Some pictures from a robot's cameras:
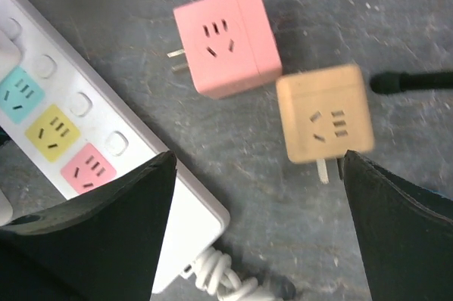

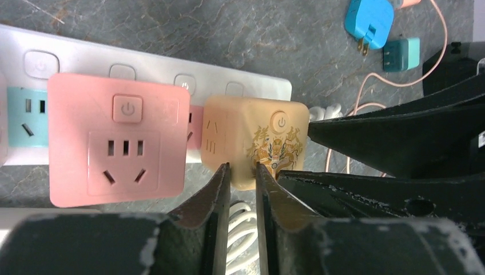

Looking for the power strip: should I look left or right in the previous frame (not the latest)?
Left.
